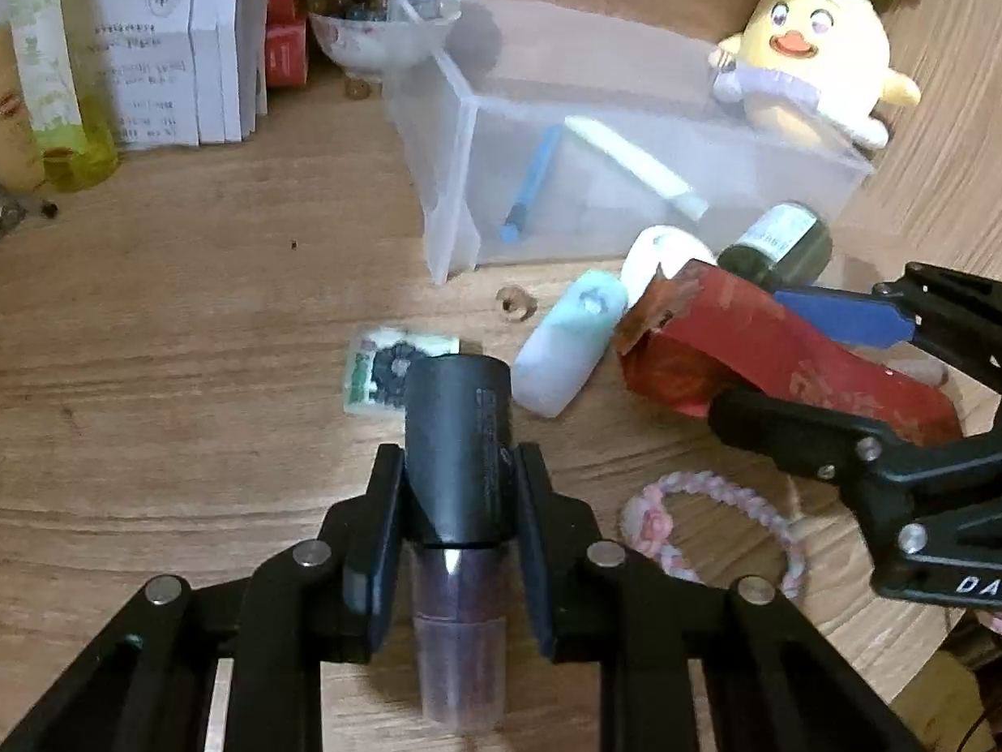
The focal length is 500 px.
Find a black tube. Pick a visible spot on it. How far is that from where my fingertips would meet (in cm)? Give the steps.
Where the fingertips would meet: pixel (459, 463), depth ≈ 13.1 cm
Black tube: pixel (460, 467), depth ≈ 10.4 cm
Ahead = object depth − fingertip depth = 10.4 − 13.1 = -2.7 cm
Right of the fingertips ≈ 0.0 cm
Down from the fingertips ≈ -0.6 cm
Total distance = √(ahead² + right² + down²) = √((-2.7)² + 0.0² + (-0.6)²) = 2.8 cm
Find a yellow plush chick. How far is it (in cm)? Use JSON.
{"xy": [815, 53], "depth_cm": 28.9}
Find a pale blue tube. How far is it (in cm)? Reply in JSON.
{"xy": [567, 345], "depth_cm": 16.7}
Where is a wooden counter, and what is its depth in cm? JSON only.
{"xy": [138, 378], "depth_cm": 14.9}
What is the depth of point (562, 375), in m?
0.161
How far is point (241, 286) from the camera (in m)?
0.182
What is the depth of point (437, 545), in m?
0.100
